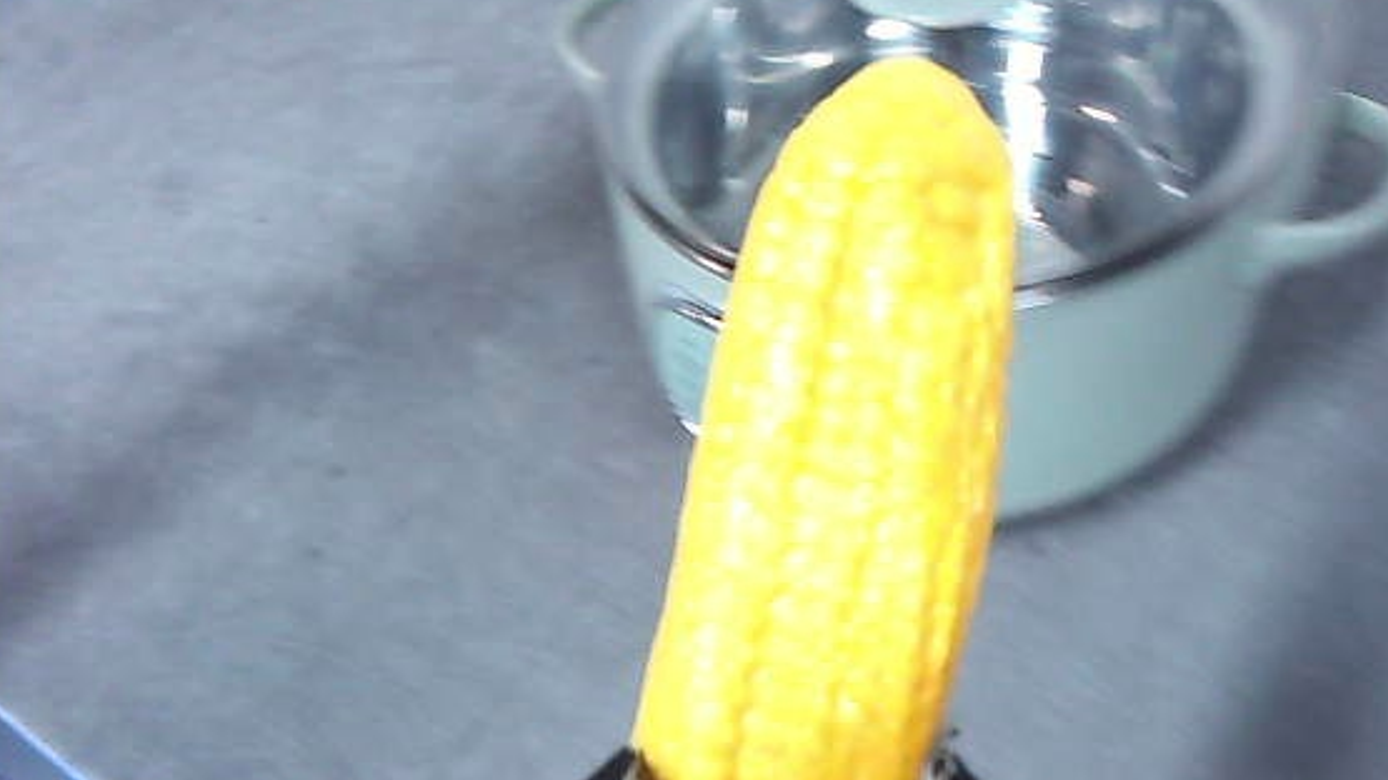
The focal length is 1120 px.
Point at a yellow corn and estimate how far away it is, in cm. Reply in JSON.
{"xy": [836, 523], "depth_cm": 11.5}
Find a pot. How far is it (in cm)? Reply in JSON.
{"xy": [1164, 98], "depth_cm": 41.6}
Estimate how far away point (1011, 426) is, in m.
0.368
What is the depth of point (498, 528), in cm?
46.7
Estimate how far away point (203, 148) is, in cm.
61.5
